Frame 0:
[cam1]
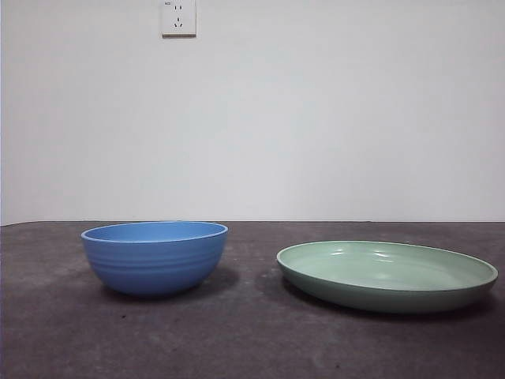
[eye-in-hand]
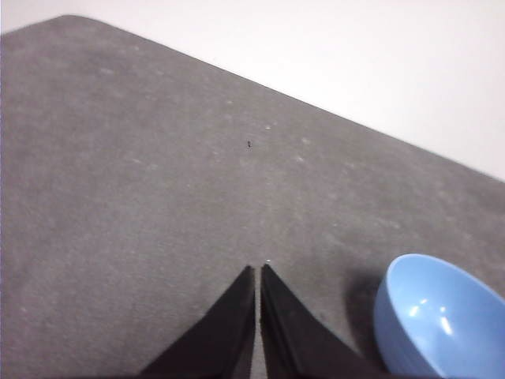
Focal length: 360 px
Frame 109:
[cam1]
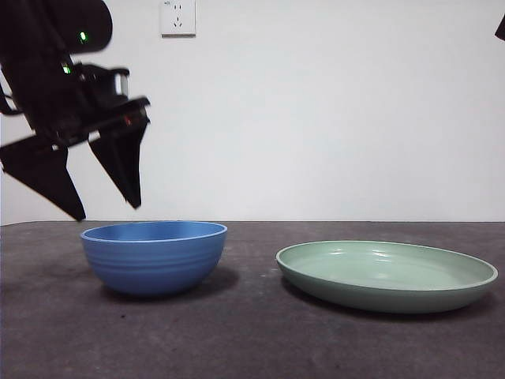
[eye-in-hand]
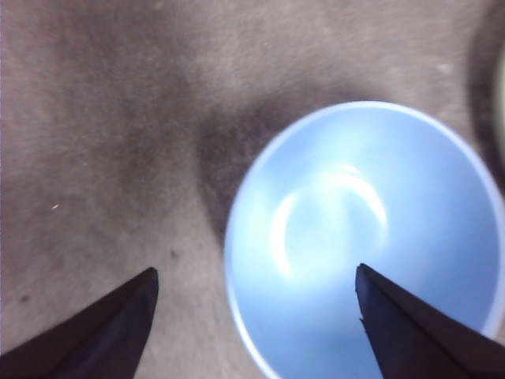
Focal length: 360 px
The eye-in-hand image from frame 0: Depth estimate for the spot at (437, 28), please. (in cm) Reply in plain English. Depth: 64.0 cm.
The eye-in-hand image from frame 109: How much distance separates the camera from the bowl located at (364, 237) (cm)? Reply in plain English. Around 20.4 cm.
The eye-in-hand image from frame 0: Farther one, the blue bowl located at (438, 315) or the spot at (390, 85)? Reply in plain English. That would be the spot at (390, 85).
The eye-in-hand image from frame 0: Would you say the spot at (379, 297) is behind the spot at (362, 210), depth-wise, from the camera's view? no
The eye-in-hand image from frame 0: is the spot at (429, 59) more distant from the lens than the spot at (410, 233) yes
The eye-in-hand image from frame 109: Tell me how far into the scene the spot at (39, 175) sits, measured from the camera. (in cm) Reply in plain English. The depth is 18.0 cm.
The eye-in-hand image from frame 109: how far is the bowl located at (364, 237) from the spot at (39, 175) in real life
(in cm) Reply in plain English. About 17.4 cm.
